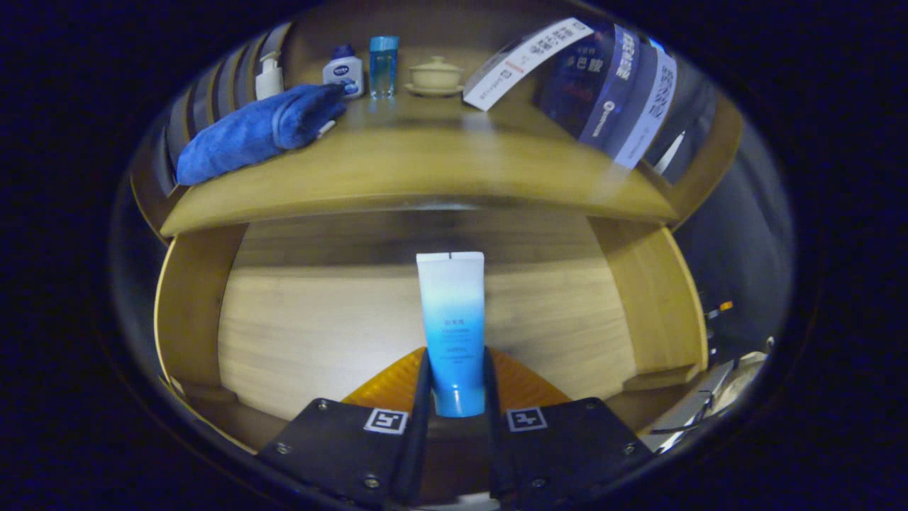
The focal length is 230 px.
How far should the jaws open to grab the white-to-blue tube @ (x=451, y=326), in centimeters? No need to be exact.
About 3 centimeters
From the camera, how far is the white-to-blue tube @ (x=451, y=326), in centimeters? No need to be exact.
About 12 centimeters
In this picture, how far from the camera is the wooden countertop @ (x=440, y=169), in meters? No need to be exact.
About 0.13 meters
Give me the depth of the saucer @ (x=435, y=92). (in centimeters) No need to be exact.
About 22 centimeters
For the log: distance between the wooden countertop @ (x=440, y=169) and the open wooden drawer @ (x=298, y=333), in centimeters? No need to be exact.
About 20 centimeters
